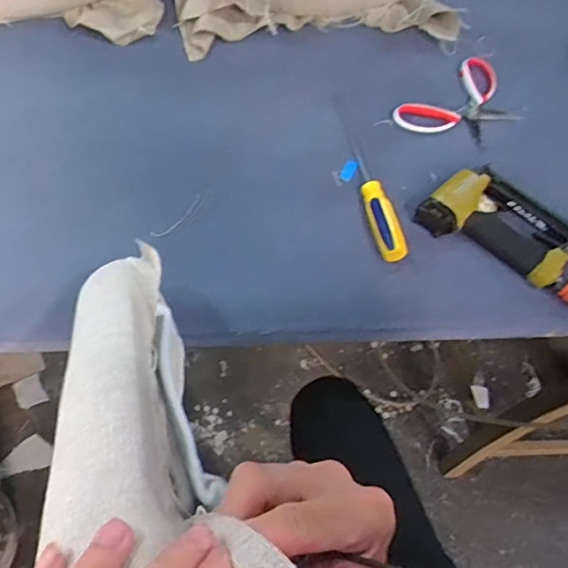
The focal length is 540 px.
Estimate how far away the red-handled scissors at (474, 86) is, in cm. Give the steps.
Edge pixels: (390, 114), (521, 118)
Real span across the line of sight ≈ 19.2 cm
Apparent span = √((521 − 390)² + (118 − 114)²) = 131 px
Depth = focal length × real span ÷ apparent span = 540 × 19.2 ÷ 131 = 79.1 cm
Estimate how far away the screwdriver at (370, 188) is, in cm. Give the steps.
Edge pixels: (335, 93), (397, 262)
Real span across the line of sight ≈ 23.8 cm
Apparent span = √((397 − 335)² + (262 − 93)²) = 180 px
Depth = focal length × real span ÷ apparent span = 540 × 23.8 ÷ 180 = 71.4 cm
